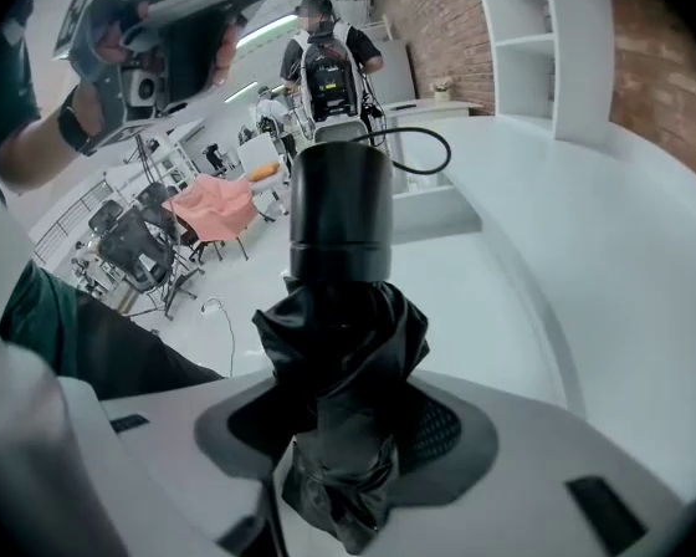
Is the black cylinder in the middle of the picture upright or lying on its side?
Upright
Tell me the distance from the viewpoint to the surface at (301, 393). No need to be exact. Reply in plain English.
The estimated depth of the surface at (301, 393) from the camera is 8 cm.
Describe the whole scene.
A black cylinder wrapped below in crumpled black material stands in the foreground, with a curved white counter to the right. Behind it is a bright room with a pink chair, black office chairs and people wearing backpacks. A brick wall and white shelves are on the right, and someone's arm and a handheld device are at the upper left.
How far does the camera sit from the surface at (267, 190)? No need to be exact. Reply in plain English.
From the viewpoint of this photo, the surface at (267, 190) is 213 cm away.
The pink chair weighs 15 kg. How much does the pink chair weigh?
The pink chair weighs 15 kg.
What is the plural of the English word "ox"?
Oxen
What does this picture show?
A wide-angle view of a bright white room with a black cylinder on crumpled black material in front, and people and chairs further back.
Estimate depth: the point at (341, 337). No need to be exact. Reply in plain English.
The photo places the point at (341, 337) at a depth of 8 cm.
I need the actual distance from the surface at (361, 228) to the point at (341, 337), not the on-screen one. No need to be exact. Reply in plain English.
Taking depth into account, the surface at (361, 228) and the point at (341, 337) are 5 cm apart.
